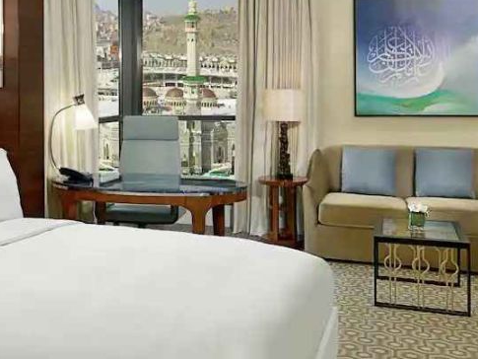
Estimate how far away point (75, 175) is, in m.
3.674
